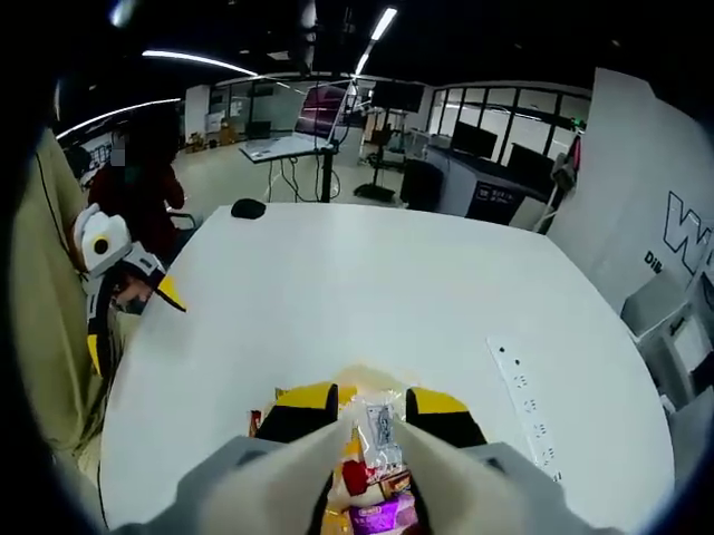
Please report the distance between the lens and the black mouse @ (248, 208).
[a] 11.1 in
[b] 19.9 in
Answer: [b] 19.9 in
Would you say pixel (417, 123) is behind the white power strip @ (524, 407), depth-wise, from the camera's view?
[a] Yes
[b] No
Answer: [a] Yes
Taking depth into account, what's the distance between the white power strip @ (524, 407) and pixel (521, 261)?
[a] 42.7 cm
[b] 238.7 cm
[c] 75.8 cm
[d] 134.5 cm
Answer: [a] 42.7 cm
